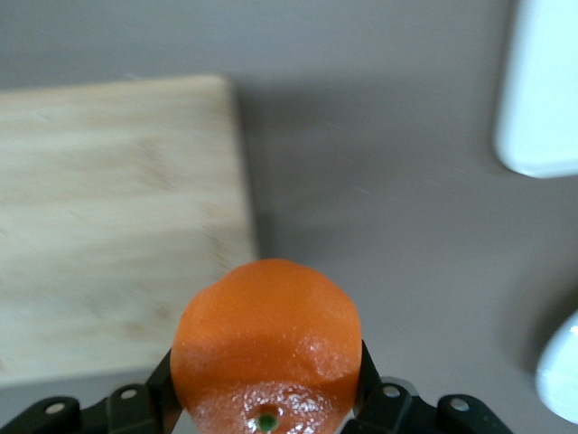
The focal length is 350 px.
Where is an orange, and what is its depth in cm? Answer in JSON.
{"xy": [265, 354], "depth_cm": 11.1}
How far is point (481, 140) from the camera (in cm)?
25.9
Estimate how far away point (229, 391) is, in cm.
11.0
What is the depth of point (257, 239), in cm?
28.1
